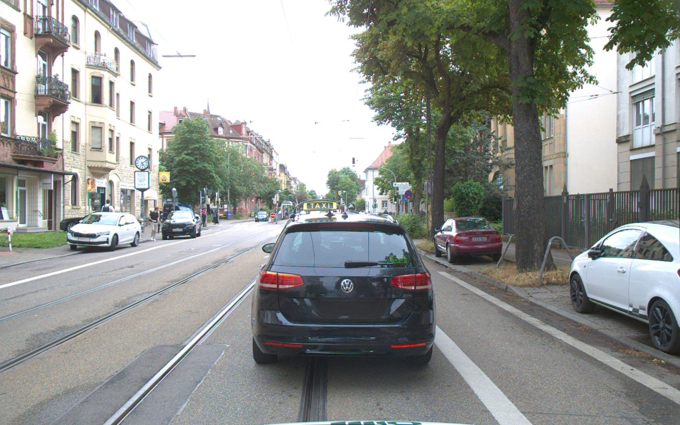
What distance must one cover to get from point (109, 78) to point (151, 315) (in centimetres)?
3811

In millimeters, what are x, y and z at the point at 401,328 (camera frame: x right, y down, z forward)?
(480, 975, 4879)

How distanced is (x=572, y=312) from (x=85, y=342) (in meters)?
7.11

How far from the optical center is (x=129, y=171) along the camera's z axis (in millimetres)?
49607

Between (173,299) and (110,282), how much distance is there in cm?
324

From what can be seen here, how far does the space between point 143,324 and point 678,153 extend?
23826mm

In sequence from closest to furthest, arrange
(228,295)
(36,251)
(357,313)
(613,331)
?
(357,313), (613,331), (228,295), (36,251)

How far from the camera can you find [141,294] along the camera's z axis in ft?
34.5

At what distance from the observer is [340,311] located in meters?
4.82

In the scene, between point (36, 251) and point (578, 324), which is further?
point (36, 251)

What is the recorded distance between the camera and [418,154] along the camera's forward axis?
3236cm

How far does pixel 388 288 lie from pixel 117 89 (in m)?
47.1

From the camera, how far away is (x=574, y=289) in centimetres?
946

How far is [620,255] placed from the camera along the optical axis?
8.06 m

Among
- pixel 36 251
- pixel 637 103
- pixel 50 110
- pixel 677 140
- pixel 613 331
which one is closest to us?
pixel 613 331

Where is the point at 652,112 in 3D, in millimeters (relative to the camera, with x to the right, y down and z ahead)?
(14201, -4246, 26448)

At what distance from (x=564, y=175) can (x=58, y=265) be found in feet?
98.5

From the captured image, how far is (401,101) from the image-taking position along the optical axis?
1319 inches

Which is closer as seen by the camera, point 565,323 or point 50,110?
point 565,323

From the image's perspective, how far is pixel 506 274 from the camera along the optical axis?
42.7ft

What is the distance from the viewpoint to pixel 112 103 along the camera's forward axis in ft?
141

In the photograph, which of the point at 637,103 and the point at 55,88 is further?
the point at 55,88

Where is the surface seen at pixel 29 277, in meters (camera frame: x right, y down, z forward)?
(-7.56, 1.57, 13.69)
